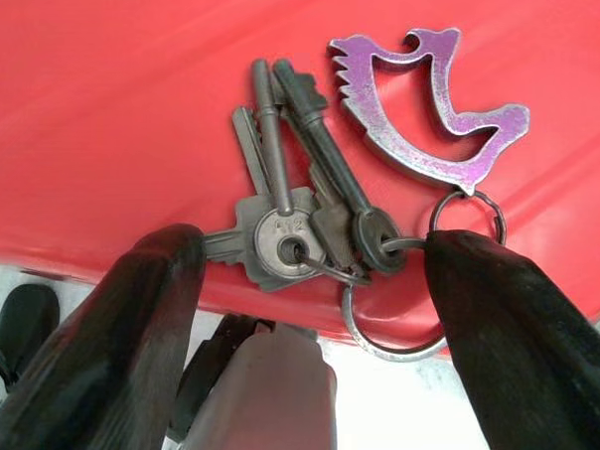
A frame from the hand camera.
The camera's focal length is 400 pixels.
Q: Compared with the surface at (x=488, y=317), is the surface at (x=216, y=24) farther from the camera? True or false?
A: true
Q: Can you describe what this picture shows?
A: A bunch of metal keys on rings, with a purple metal piece attached, lies on a red surface between two dark gripper fingers.
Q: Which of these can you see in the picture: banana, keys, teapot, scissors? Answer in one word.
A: Keys
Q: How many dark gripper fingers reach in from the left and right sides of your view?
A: There are two dark gripper fingers.
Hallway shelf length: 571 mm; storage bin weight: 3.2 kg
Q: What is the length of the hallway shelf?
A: 571 mm
